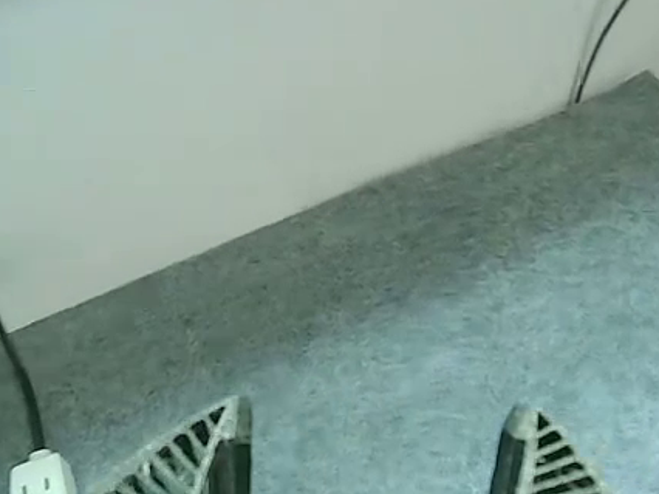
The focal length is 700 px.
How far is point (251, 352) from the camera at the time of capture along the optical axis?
1.344ft

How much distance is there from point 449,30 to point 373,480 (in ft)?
0.868

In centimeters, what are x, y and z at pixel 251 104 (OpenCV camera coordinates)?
(-4.5, -8.1, 40.0)

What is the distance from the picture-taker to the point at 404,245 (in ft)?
1.466

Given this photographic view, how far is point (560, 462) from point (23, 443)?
35.9 cm

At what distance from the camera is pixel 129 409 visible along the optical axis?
0.394 m

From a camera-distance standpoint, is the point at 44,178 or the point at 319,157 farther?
the point at 319,157

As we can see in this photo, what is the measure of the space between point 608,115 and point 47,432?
41.8 cm

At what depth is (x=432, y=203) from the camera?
0.465 meters

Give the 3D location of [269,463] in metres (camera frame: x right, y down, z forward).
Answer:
(-0.032, 0.116, 0.368)

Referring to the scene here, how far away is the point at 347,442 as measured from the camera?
14.66 inches

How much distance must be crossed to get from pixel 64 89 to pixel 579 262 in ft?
1.004

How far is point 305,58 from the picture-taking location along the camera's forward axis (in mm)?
395

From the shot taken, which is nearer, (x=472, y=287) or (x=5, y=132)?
(x=5, y=132)

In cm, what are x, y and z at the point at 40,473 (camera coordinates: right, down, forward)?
(-15.1, 11.8, 35.4)

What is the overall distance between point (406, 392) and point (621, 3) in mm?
299

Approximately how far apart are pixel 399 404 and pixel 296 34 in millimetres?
209

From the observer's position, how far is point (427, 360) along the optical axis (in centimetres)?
39.8

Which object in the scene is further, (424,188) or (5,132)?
(424,188)

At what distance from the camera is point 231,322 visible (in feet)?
1.387

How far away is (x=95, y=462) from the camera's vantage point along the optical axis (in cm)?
37.6
